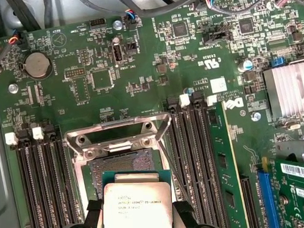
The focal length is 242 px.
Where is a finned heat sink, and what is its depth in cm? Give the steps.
Pixel: (294, 91)
Edges: (290, 65), (300, 114)
Span in the image = sqrt((300 - 290)^2 + (114 - 65)^2) = 50 px
Real span ≈ 4.1 cm
Depth = focal length * real span / span in the image = 242 * 4.1 / 50 = 19.8 cm
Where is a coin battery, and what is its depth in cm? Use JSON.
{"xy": [38, 65], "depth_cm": 19.3}
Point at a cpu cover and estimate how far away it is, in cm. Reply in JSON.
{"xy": [114, 130], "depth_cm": 19.9}
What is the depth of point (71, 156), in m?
0.195
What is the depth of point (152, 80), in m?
0.202
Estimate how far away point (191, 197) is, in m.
0.198
